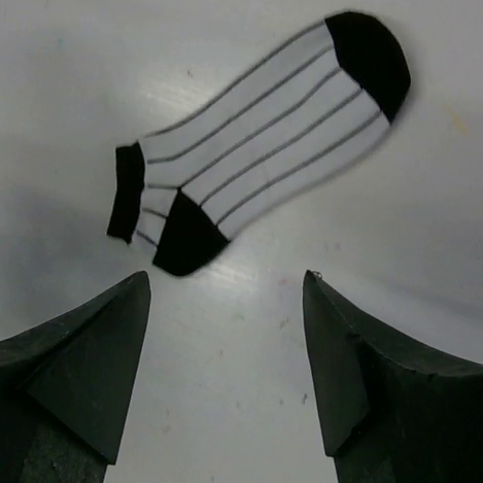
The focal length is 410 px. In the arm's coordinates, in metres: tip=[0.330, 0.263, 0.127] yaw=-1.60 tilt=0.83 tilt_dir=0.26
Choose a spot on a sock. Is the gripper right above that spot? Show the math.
Sock: pixel (316, 104)
Where the gripper would land: (287, 246)
Gap right in the picture ~ 0.017 m
Gap up in the picture ~ 0.087 m
Picture right, in the arm's axes = (cos(yaw), sin(yaw)) = (cos(-1.60), sin(-1.60)) = (-0.029, -1.000)
Picture up, in the arm's axes = (-sin(yaw), cos(yaw)) = (1.000, -0.029)
Move = gap right * picture right + gap up * picture up = 0.017 * (-0.029, -1.000) + 0.087 * (1.000, -0.029) = (0.087, -0.020) m
New position = tip + move = (0.330, 0.263) + (0.087, -0.020) = (0.417, 0.243) m
Distance to move = sqrt(0.087**2 + (-0.020)**2) = 0.089 m
Lined up (within 0.02 m)? 0.089 >= 0.02, so no
